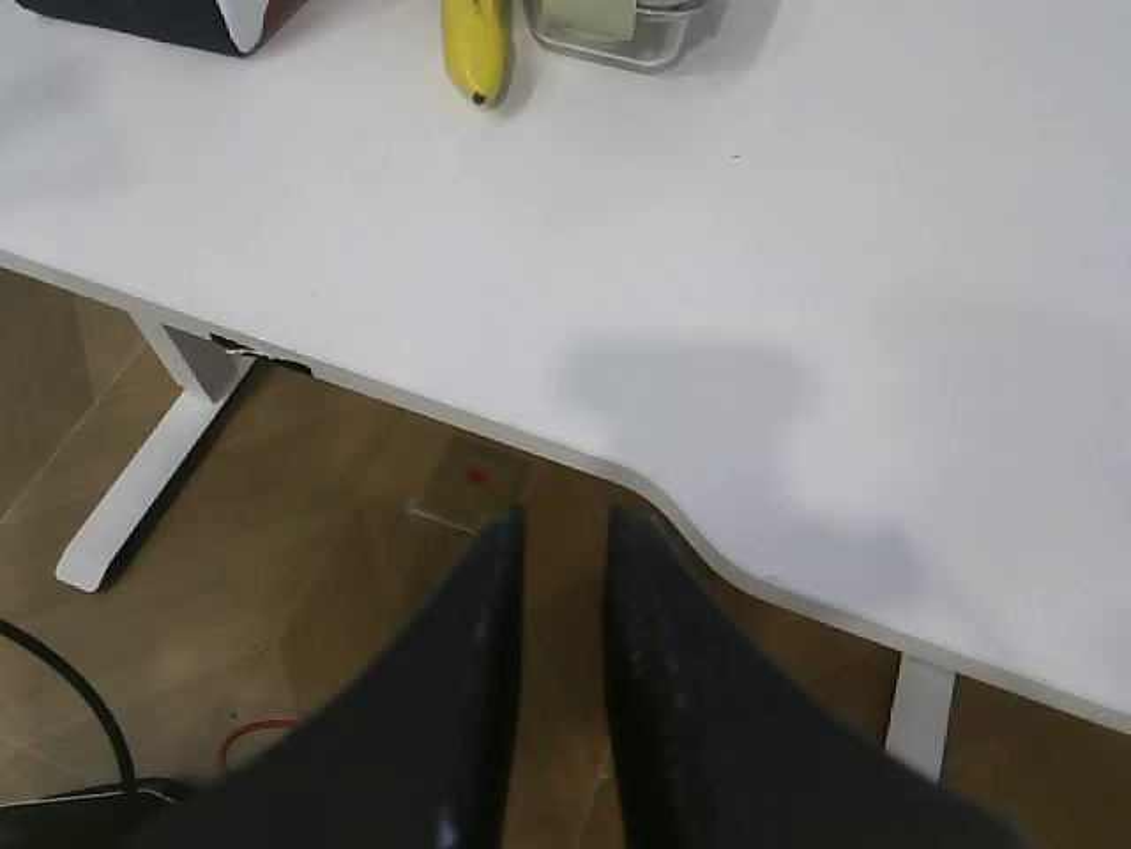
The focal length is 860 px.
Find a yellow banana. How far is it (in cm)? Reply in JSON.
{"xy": [478, 25], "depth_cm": 41.8}
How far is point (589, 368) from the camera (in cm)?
35.5
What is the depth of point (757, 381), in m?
0.351
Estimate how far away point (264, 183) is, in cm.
40.9
